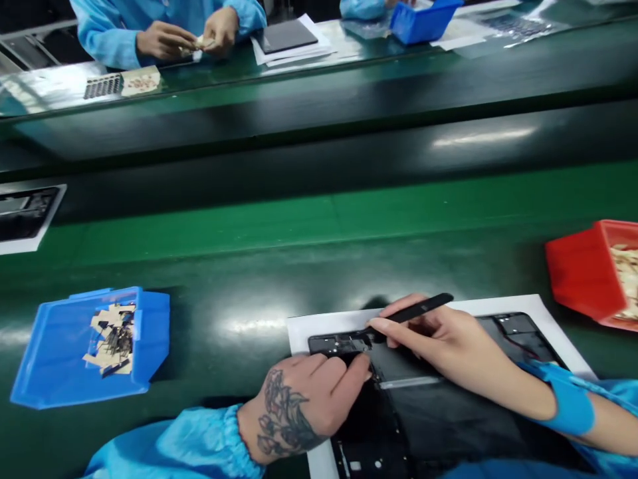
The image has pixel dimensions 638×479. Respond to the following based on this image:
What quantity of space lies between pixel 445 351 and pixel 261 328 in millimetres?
181

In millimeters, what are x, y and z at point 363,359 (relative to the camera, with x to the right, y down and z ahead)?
(43, 160, 223)

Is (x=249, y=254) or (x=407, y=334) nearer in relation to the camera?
(x=407, y=334)

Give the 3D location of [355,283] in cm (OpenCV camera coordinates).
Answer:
(4.4, 7.5, 28.6)

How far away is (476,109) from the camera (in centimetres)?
69.5

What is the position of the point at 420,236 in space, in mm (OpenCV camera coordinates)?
(137, -6, 327)

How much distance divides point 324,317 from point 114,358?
26.5 centimetres

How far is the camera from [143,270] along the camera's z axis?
0.280 metres

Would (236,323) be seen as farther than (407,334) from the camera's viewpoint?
Yes

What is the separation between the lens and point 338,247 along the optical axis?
31.3 cm

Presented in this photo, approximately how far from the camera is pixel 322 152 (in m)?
0.499

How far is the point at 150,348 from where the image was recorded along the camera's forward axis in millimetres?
198

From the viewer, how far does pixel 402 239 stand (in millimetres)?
323

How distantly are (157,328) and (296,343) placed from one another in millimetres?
166

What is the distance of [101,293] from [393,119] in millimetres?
735

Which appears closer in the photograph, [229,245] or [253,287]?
[253,287]

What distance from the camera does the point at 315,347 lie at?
0.242m

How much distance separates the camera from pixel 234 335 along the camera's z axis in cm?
24.4

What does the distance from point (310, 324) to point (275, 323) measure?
0.043m

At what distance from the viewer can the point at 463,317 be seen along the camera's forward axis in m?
0.203

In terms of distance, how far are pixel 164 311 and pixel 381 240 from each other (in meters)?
0.318
